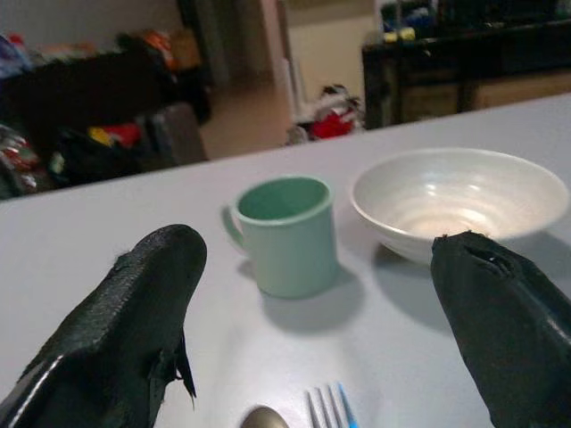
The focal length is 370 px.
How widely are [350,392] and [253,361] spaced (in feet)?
0.240

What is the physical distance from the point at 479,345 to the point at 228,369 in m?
0.218

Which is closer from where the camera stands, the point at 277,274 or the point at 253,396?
the point at 253,396

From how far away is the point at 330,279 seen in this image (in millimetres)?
322

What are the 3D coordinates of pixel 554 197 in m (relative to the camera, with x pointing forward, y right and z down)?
(0.284, 0.211, -0.014)

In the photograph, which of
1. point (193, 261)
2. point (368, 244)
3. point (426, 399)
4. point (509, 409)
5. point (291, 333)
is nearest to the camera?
point (509, 409)

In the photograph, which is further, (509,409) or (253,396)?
(253,396)

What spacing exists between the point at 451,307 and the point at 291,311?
8.72 inches

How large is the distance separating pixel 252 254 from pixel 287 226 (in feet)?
0.167

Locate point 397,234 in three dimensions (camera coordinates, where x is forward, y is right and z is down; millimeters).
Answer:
(272, 83, 15)

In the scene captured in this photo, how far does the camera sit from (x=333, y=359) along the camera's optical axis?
10.00 inches

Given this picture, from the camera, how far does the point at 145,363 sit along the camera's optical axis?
0.068 metres

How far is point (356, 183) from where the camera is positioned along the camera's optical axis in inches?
13.40

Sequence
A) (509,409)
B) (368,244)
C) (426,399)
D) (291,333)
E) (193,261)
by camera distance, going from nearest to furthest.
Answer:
(509,409), (193,261), (426,399), (291,333), (368,244)

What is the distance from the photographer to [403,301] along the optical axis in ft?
0.948

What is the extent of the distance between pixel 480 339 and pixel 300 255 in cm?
21.9

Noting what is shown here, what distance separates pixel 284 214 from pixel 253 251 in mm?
58

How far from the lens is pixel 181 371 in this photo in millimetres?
87

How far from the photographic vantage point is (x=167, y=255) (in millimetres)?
81

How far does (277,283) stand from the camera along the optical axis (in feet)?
1.016

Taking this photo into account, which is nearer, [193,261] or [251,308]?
[193,261]

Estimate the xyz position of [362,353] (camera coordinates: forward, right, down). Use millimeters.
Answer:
(254, 53, 97)

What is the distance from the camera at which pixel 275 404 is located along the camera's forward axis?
233 millimetres
